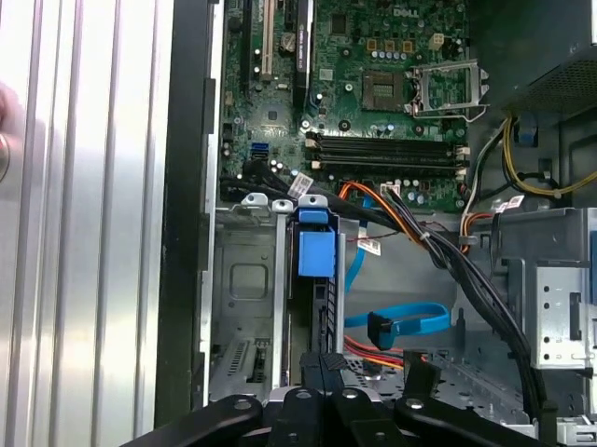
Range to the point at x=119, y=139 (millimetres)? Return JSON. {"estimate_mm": 372}
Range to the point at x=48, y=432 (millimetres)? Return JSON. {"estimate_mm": 354}
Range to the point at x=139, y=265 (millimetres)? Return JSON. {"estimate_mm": 367}
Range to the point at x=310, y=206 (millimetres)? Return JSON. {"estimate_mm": 218}
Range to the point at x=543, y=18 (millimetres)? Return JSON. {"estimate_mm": 277}
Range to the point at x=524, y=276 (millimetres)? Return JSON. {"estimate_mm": 277}
